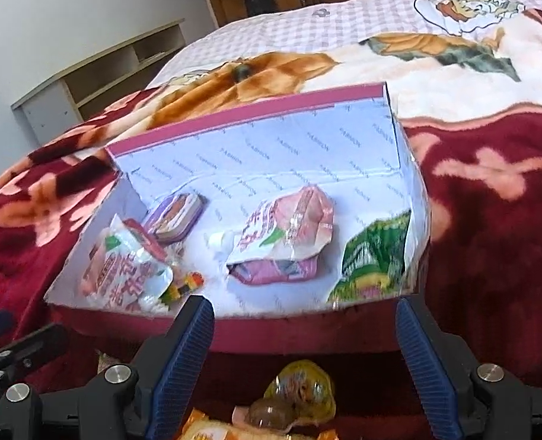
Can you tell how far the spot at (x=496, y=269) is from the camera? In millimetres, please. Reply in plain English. The spot at (x=496, y=269) has a depth from the camera of 180 mm.
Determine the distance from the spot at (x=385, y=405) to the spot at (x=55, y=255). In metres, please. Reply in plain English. The vector from the spot at (x=385, y=405) to the spot at (x=55, y=255) has a length of 0.357 m.
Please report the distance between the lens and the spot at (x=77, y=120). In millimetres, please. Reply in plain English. In this image, the depth of the spot at (x=77, y=120) is roughly 1334 mm.
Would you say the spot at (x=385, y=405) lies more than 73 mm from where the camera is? Yes.
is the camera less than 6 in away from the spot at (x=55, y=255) No.
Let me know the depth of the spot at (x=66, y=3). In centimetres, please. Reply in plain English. The camera is separated from the spot at (x=66, y=3) by 155.8 cm.
